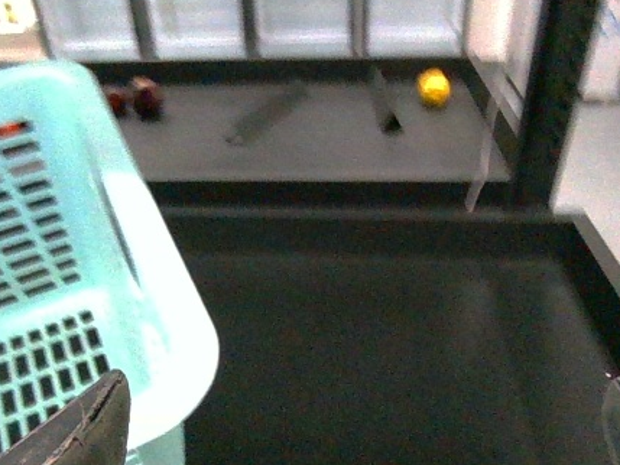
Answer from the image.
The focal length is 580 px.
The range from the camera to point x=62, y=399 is 15.6in.
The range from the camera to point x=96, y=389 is 3.5in.
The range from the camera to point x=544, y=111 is 30.2in.
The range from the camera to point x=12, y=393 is 15.9in.
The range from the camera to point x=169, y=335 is 8.6in.
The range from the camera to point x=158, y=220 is 10.7in.
